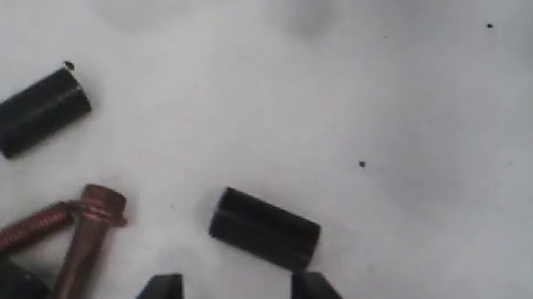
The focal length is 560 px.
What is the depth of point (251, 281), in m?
0.186
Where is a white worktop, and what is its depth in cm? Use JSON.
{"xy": [431, 86], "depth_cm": 21.9}
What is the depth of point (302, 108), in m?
0.210
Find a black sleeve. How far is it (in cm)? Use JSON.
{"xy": [264, 229], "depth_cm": 17.8}
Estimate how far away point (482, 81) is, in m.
0.222
